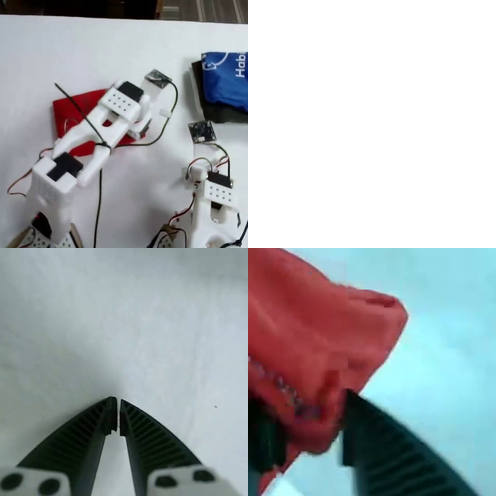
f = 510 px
Q1. Taking depth into account, what's the distance between point (311, 382) and point (313, 327) (inches)? Format: JSON
A1. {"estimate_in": 0.6}

Q2. Which of these two is further from the camera: point (313, 327), point (412, 485)? Format: JSON
A2. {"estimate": "point (313, 327)"}

Q3. How far is point (289, 370) located from point (412, 485) (inches)? Format: JSON
A3. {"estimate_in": 2.0}

Q4. How big is the depth gap between point (467, 294) and point (311, 382) (inches)? Format: JSON
A4. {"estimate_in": 1.2}

Q5. From the camera, how far is point (410, 421) (inches)? Format: JSON
A5. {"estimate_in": 7.3}

